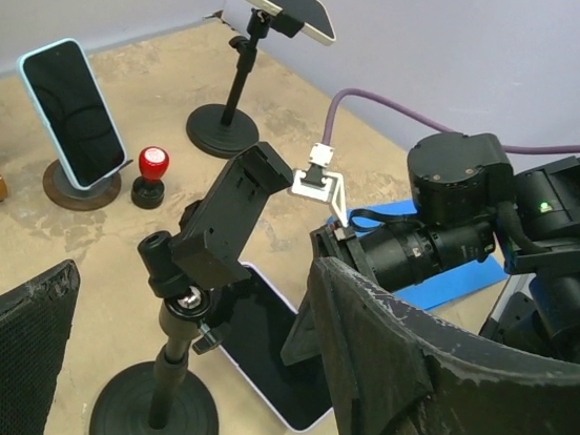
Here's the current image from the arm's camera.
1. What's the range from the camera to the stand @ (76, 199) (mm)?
535 mm
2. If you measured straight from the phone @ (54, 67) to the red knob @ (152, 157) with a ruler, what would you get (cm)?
13.9 cm
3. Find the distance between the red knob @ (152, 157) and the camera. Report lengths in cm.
51.7 cm
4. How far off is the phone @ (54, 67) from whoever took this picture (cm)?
45.0 cm
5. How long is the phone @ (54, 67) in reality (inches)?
5.8 in
